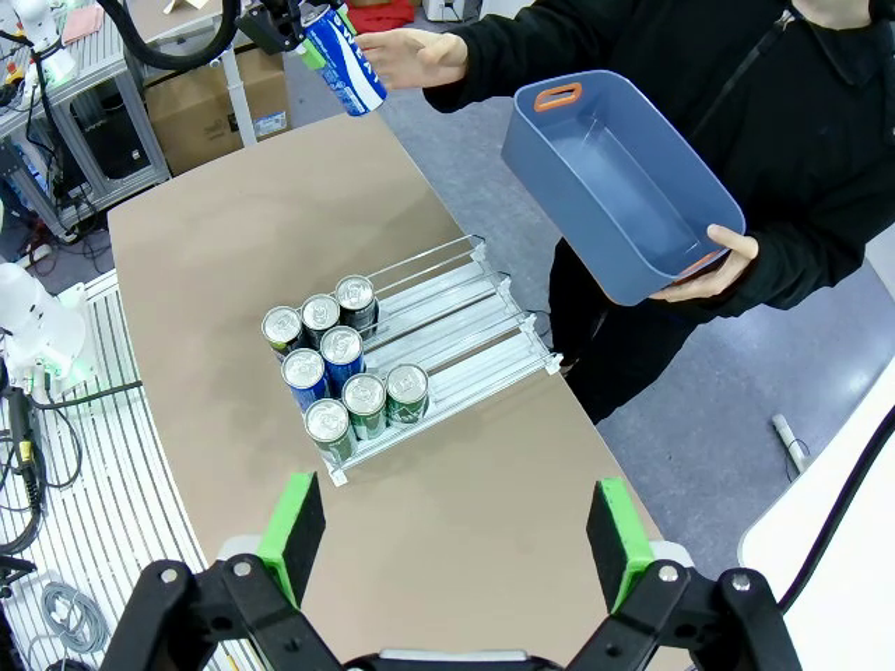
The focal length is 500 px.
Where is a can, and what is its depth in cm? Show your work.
Location: (365, 390)
Endpoints: (346, 407), (384, 405)
Span in pixels = √((384 - 346)² + (407 - 405)²) = 38 px
True span ≈ 4.4 cm
Distance from the camera = focal length · true span / span in pixels = 500 · 4.4 / 38 = 57.9 cm
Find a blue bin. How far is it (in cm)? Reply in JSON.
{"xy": [610, 171], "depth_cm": 64.0}
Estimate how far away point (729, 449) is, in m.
1.727
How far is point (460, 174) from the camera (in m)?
2.076
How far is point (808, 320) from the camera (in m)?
2.011
